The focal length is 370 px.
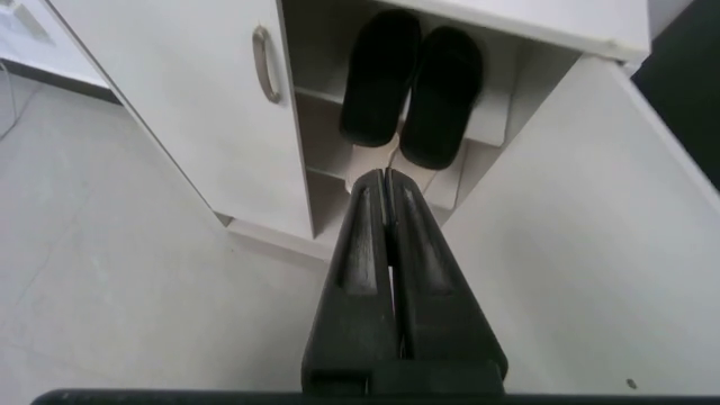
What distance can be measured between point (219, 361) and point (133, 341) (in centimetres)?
25.3

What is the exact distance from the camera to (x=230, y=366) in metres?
0.985

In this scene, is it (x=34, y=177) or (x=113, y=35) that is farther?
(x=34, y=177)

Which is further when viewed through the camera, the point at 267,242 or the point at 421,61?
the point at 267,242

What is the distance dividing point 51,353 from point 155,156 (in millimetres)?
651

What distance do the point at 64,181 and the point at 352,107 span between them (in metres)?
1.222

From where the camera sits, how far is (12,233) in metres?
1.160

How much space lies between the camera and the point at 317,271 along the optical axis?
1095 mm

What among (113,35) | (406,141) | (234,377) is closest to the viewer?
(113,35)

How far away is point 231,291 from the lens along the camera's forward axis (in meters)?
1.075

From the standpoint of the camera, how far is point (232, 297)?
106.6 cm

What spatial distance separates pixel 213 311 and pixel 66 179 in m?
0.732

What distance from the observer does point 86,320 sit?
1030 mm

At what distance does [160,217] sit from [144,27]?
3.102ft

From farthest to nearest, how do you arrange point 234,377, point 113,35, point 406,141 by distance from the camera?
1. point 234,377
2. point 406,141
3. point 113,35

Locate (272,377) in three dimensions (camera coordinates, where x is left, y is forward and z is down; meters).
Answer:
(0.233, 0.973, 0.464)

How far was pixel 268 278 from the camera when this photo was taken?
1.089 metres

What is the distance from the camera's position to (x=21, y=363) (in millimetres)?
980

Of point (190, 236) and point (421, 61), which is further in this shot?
point (190, 236)

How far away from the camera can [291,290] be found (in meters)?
1.077

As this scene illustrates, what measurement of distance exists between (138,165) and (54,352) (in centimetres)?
60.6

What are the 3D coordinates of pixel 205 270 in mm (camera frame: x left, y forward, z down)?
(466, 1101, 204)

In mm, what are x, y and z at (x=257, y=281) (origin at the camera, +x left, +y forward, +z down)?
(306, 1089, 234)
